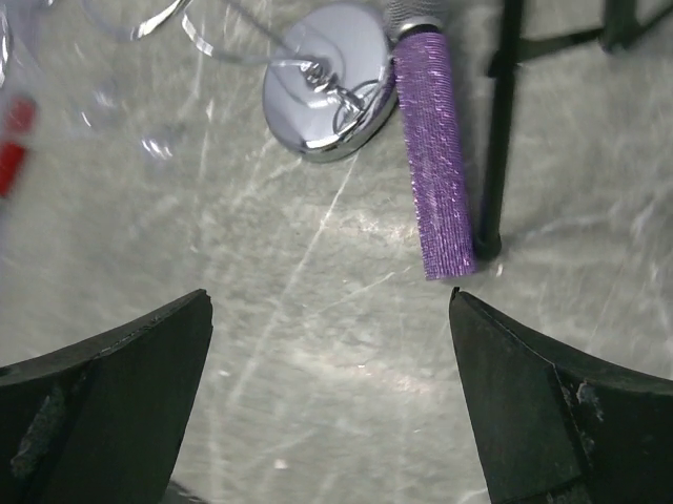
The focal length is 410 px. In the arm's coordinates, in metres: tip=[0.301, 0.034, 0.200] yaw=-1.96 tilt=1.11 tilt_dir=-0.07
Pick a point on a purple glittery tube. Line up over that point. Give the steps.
Purple glittery tube: pixel (422, 53)
Where the gripper would land: (476, 305)
Offset right in the image ~ -0.018 m
Offset up in the image ~ 0.184 m
Image right, in the arm's axes = (cos(yaw), sin(yaw)) = (cos(-1.96), sin(-1.96)) = (-0.379, -0.925)
Image up, in the arm's axes = (-sin(yaw), cos(yaw)) = (0.925, -0.379)
Move = offset right * image right + offset up * image up = -0.018 * (-0.379, -0.925) + 0.184 * (0.925, -0.379) = (0.177, -0.053) m
Goal = tip + move = (0.301, 0.034) + (0.177, -0.053) = (0.478, -0.019) m
Length of the move = sqrt(0.177**2 + (-0.053)**2) = 0.185 m
Already lined up (within 0.02 m)? 0.185 >= 0.02, so no
